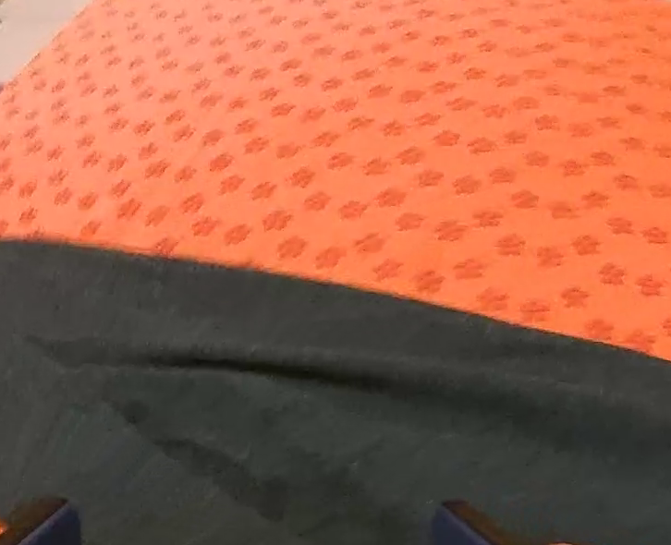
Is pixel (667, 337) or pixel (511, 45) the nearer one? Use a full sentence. Of pixel (667, 337) and pixel (511, 45), the lower depth value goes to pixel (667, 337).
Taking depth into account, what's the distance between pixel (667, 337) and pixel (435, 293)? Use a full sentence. Measured point to point, pixel (667, 337) and pixel (435, 293) are 9.8 cm apart.
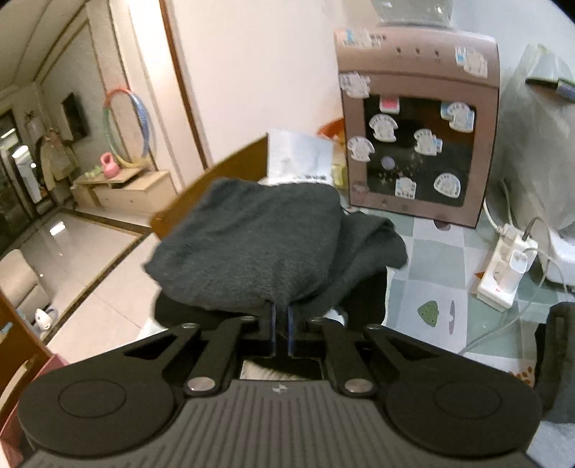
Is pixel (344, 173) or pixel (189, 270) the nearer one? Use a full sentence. Of pixel (344, 173) and pixel (189, 270), the lower depth value goes to pixel (189, 270).
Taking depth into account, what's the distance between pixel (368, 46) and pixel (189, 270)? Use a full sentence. Measured point to point, pixel (368, 46) and pixel (189, 270) are 38.2 cm apart.
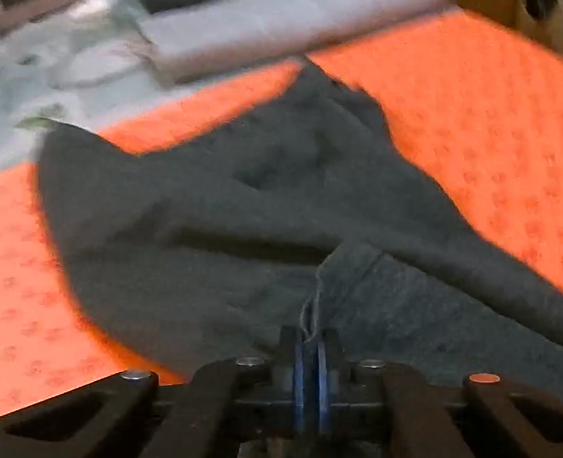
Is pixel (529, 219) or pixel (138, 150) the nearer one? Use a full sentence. Of pixel (529, 219) and pixel (138, 150), the lower depth value goes to pixel (529, 219).
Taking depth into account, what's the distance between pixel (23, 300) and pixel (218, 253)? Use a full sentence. Measured point to point, pixel (23, 300) and pixel (218, 253) are 12.9 cm apart.
